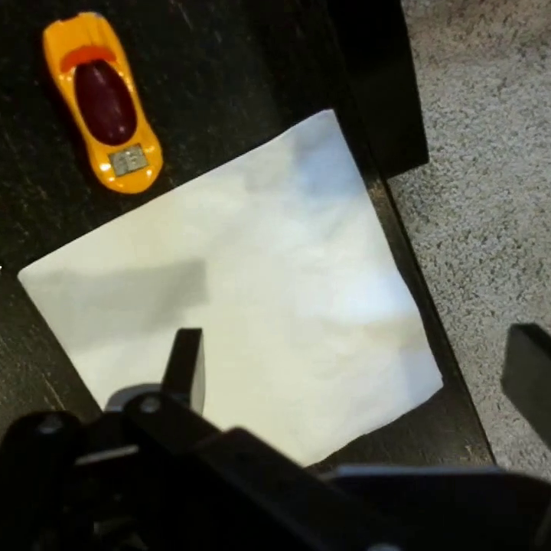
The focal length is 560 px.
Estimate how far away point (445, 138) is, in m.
0.720
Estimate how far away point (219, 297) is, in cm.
27.5
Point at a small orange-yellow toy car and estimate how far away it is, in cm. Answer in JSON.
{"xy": [82, 47], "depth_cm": 22.5}
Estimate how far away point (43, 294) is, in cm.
25.6
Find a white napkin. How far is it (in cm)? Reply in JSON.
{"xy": [249, 259], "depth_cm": 27.4}
